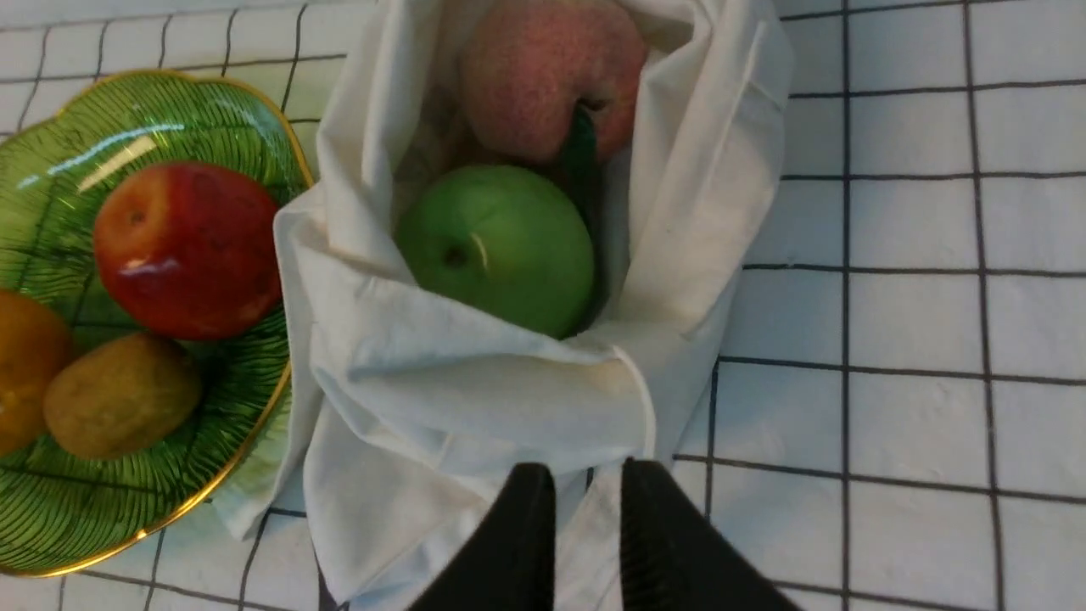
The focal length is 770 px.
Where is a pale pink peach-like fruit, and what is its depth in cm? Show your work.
Pixel: (544, 76)
Endpoints: (457, 81), (639, 81)
Apparent size = 639 - 457 = 182 px
Actual size: about 7.4 cm
Distance = focal length * actual size / apparent size = 770 * 7.4 / 182 = 31.3 cm
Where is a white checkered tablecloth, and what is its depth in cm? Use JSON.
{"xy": [916, 322], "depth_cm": 30.2}
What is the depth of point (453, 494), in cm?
31.6
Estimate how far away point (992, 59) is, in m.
0.331
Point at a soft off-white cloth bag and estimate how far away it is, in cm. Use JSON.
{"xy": [476, 398], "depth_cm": 25.3}
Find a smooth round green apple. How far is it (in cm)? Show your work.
Pixel: (496, 247)
Endpoints: (413, 204), (594, 275)
Apparent size = sqrt((594 - 413)^2 + (275 - 204)^2) = 194 px
Actual size: about 7.4 cm
Distance = focal length * actual size / apparent size = 770 * 7.4 / 194 = 29.4 cm
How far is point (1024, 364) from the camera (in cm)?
28.7
